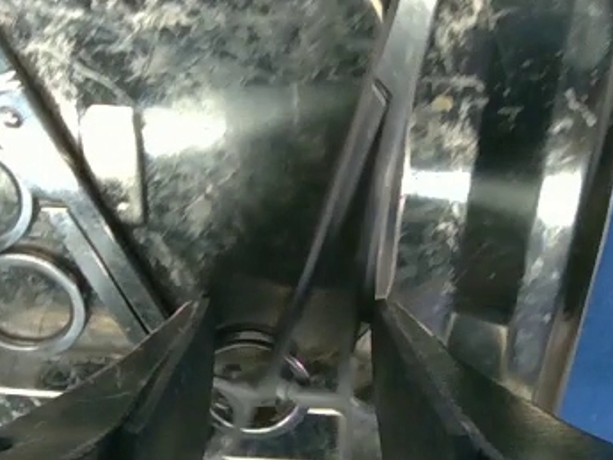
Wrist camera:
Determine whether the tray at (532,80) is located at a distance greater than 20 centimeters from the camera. No.
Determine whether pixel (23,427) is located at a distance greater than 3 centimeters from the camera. Yes.
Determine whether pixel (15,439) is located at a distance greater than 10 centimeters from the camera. No.
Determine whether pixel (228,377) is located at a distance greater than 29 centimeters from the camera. No.
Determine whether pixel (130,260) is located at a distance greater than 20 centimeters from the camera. No.
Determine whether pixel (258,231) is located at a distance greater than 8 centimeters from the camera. Yes.
